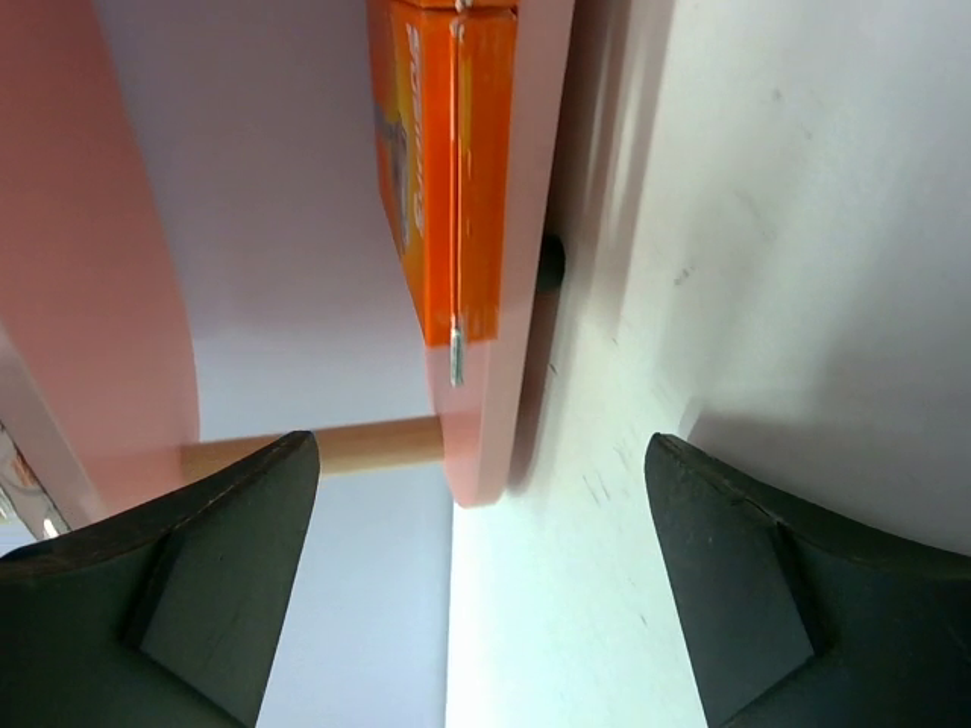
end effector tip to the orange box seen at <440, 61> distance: 9.1 centimetres
